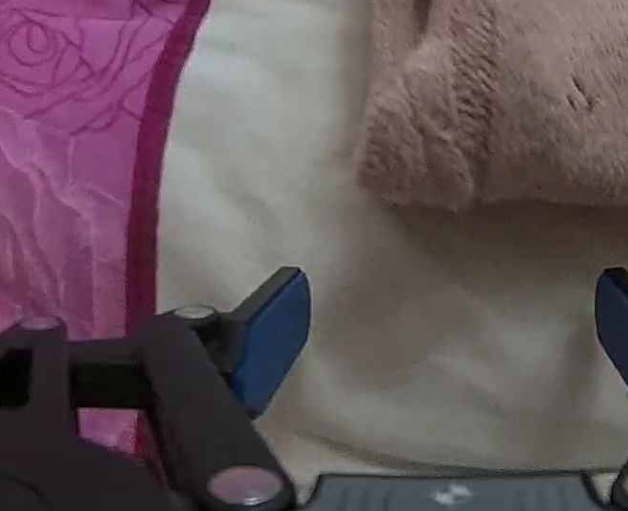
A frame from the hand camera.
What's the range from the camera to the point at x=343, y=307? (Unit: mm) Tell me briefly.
The distance between the lens and the point at x=343, y=307 is 176 millimeters.
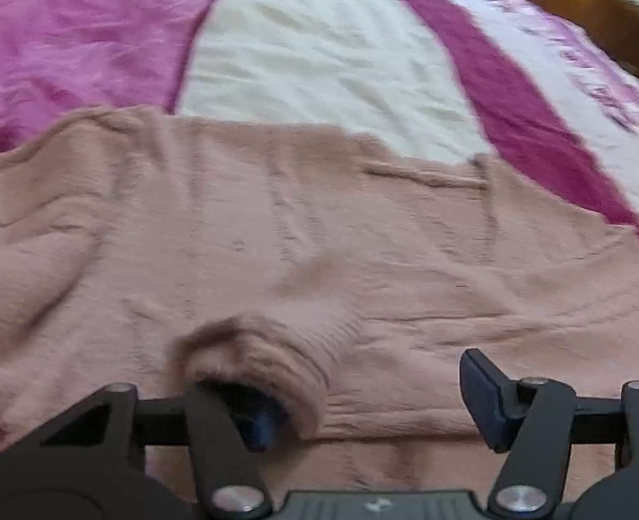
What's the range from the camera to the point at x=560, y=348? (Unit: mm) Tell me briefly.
The distance between the lens and the point at x=560, y=348 is 243 millimeters.
